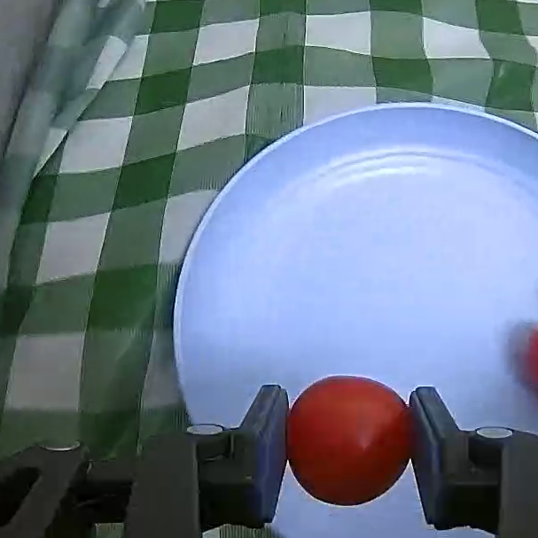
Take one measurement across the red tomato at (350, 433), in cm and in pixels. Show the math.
Real size ≈ 2.8 cm
Edge pixels: (348, 506), (352, 377)
Size in the image = √((352 − 348)² + (506 − 377)²) = 129 px
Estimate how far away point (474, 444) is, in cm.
10.5
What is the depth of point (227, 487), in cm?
9.4
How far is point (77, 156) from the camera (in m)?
0.284
